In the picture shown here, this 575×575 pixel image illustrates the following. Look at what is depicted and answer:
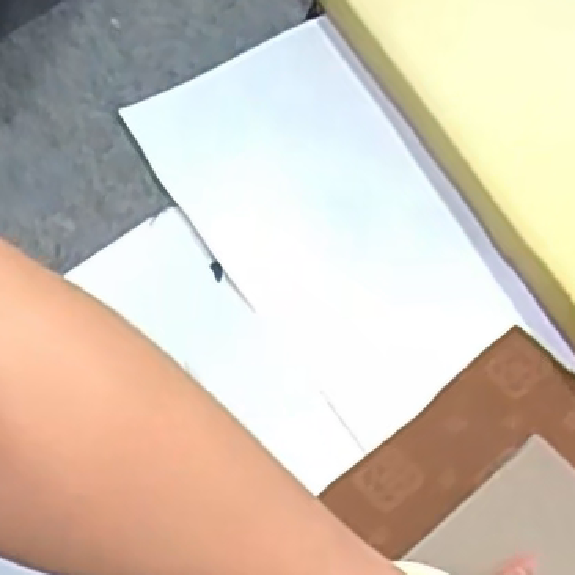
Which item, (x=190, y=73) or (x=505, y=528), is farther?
(x=190, y=73)

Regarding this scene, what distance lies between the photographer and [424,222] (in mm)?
697

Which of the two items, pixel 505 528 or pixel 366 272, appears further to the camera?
pixel 366 272

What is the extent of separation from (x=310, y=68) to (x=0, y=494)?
0.51m

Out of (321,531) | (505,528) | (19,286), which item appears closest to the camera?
(19,286)

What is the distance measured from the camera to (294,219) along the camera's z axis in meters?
0.72

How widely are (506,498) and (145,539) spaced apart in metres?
0.29

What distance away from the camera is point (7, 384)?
0.835 feet

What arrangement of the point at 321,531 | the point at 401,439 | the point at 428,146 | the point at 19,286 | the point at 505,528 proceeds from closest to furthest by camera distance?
the point at 19,286, the point at 321,531, the point at 505,528, the point at 401,439, the point at 428,146

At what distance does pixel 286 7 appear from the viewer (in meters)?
0.78

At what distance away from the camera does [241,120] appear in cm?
72.2

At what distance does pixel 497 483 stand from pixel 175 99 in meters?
0.36

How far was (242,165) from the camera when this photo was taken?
72.2 cm

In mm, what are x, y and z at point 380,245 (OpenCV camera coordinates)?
(66, -29, 707)

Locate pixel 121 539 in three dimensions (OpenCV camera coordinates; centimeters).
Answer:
(-4.8, 7.4, 29.3)

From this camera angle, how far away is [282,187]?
72.1 cm

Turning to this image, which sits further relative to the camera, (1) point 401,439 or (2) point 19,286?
(1) point 401,439

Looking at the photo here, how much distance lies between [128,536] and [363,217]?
0.45 meters

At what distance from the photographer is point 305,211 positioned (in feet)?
2.36

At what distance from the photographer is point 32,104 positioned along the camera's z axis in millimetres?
725

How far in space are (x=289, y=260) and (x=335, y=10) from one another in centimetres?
19.2

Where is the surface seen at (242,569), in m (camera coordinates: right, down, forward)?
(-0.014, 0.090, 0.317)
